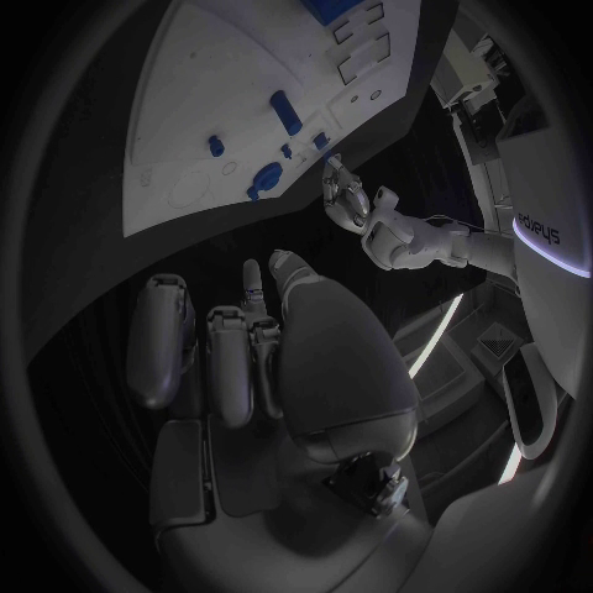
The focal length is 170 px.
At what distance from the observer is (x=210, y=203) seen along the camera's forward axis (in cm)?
24.8

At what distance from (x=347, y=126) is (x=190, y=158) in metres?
0.304

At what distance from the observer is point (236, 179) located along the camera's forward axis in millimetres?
240

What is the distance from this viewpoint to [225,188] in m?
0.241

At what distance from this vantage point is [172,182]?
0.477ft

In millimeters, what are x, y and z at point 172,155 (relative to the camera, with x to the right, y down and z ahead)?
(-109, -102, 104)

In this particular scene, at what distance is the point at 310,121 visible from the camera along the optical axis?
0.195 metres

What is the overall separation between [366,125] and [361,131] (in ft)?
0.080

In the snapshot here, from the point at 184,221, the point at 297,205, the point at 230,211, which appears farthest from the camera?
the point at 297,205

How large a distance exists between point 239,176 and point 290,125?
143mm

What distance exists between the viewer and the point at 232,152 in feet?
0.531

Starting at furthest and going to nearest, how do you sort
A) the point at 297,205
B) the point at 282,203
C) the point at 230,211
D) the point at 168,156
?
the point at 297,205 → the point at 282,203 → the point at 230,211 → the point at 168,156

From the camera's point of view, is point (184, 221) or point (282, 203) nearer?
point (184, 221)

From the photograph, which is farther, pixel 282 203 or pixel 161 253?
pixel 282 203

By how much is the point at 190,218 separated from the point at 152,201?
0.354 feet

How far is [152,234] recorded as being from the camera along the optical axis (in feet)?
0.655

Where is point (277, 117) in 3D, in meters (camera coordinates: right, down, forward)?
(-0.019, -0.163, 0.148)

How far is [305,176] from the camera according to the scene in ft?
1.394

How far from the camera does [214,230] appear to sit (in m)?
0.369

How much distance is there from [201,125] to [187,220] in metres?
0.183

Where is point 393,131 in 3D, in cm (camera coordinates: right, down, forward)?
(33.8, -44.5, 39.5)

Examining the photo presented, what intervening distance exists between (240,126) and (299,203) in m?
0.581

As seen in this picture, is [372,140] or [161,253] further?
[372,140]
